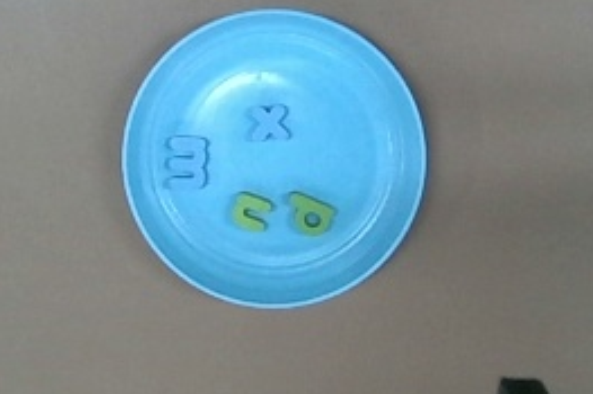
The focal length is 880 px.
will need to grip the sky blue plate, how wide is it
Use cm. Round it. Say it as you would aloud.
twenty centimetres
